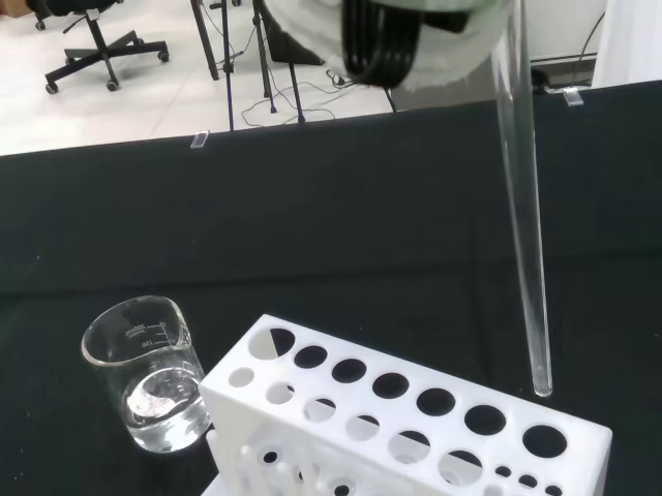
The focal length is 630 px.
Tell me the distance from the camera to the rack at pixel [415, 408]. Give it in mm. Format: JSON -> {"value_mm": 355}
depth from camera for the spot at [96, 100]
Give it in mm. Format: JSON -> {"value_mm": 3210}
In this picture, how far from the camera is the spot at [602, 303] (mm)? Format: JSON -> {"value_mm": 523}
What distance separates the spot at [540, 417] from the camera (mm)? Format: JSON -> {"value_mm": 337}
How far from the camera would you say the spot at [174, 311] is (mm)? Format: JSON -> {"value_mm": 446}
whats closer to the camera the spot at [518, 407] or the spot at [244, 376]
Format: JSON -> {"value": "spot at [518, 407]"}
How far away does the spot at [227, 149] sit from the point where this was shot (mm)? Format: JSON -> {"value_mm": 858}
